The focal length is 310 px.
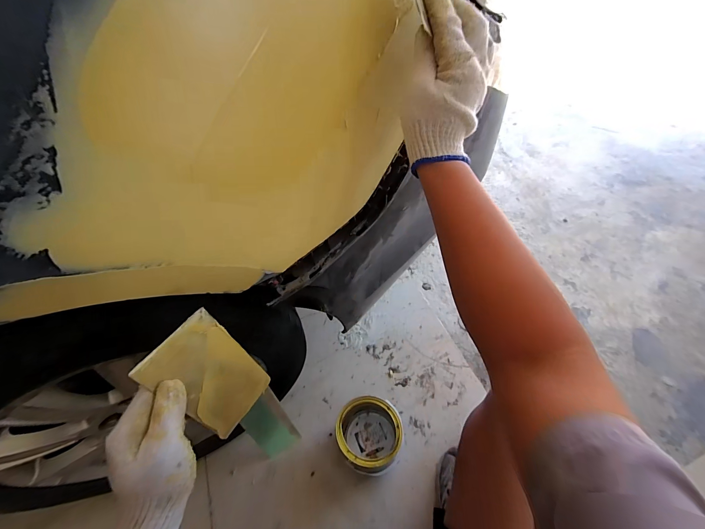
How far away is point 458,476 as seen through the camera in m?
0.477

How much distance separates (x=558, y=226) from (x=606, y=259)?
0.211m

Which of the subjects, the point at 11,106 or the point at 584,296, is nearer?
the point at 11,106

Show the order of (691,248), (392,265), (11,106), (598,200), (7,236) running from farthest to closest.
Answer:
(598,200)
(691,248)
(392,265)
(7,236)
(11,106)

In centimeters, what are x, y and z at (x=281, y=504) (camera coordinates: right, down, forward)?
(-17.8, 59.8, 77.2)

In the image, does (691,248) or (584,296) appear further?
(691,248)

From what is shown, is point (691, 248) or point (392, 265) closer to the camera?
point (392, 265)

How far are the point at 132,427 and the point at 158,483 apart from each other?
0.055 meters

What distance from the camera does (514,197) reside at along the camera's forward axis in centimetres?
136.6

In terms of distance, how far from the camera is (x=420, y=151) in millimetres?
333

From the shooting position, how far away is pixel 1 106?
226 mm

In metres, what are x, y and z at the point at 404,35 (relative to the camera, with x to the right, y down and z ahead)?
(0.062, -0.270, 0.366)

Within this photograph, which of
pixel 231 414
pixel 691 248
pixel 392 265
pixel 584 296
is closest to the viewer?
pixel 231 414

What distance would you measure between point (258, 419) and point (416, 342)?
0.528 metres

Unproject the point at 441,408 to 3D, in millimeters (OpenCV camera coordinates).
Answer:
(256, 416, 891)

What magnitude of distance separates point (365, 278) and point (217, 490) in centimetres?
69.5

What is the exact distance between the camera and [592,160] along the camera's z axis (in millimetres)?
1539

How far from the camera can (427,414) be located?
881mm

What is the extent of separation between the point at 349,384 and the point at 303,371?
15.2 centimetres

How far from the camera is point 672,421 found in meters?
0.845

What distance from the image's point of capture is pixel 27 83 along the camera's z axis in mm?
227

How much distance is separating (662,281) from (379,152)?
128.4 centimetres

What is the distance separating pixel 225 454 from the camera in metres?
0.836
